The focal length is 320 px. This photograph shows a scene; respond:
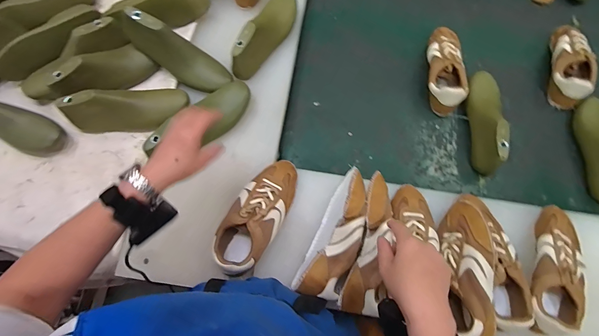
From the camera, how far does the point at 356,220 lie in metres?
0.511

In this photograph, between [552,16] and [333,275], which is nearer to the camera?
[333,275]

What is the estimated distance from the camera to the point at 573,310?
511 millimetres

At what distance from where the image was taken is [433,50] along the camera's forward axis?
71.4 cm

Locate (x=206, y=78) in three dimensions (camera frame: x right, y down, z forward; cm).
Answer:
(-19.4, -18.7, 65.7)

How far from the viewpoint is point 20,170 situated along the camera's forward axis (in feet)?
1.989

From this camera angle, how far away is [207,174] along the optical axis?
61.8 centimetres

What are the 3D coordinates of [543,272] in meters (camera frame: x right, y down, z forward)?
(0.401, 0.172, 0.520)

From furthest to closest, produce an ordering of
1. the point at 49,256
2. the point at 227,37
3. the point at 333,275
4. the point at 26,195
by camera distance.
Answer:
the point at 227,37 > the point at 26,195 > the point at 333,275 > the point at 49,256

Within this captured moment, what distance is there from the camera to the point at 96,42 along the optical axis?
0.638 metres

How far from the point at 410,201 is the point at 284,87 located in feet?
1.153

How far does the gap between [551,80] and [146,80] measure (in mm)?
918

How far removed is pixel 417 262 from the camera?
0.347 meters

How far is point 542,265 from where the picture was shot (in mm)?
526

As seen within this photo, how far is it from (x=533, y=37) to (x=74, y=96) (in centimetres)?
102.8

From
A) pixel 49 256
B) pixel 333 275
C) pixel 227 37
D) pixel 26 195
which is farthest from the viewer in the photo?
pixel 227 37

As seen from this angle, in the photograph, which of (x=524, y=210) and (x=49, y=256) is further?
(x=524, y=210)

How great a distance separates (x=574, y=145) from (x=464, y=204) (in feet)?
1.175

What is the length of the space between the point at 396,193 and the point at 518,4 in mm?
656

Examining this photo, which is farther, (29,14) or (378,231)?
(29,14)

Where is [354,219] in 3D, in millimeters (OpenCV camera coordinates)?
(90, 84, 512)

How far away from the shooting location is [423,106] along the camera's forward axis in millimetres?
719

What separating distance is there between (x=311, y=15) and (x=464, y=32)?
15.31 inches
